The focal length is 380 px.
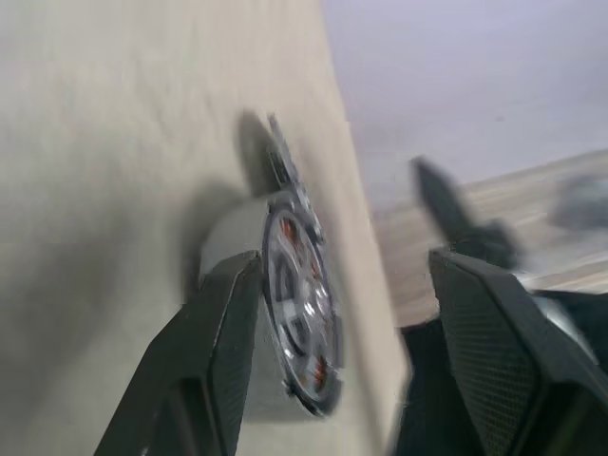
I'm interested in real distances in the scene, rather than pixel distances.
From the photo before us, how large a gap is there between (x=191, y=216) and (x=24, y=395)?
7.4cm

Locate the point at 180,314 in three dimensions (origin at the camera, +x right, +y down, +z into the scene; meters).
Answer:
(-0.024, 0.016, 0.071)

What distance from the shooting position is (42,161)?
0.084m

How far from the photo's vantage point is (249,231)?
13.2 centimetres

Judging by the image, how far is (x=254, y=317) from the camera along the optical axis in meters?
0.096

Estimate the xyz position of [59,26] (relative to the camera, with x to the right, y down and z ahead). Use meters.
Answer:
(-0.064, -0.054, 0.096)

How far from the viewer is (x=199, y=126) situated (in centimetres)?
15.5

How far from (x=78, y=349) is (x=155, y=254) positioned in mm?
35

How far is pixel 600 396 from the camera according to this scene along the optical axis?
54 millimetres

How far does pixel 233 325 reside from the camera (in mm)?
75

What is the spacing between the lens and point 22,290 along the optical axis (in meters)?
0.074

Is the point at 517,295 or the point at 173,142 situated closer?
the point at 517,295

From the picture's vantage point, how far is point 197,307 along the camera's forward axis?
0.238 feet

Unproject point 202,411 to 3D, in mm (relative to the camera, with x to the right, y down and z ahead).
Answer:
(-17, 31, 62)

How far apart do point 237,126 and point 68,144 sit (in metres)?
0.111

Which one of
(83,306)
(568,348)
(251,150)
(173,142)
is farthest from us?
(251,150)

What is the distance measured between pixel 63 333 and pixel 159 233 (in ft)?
0.136

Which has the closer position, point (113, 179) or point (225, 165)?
point (113, 179)

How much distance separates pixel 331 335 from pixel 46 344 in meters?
0.129

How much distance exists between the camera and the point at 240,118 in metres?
0.203

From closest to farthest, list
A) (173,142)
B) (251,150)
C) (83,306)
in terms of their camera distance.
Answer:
(83,306) → (173,142) → (251,150)

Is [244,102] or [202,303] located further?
[244,102]

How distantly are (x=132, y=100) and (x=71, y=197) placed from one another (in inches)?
1.72
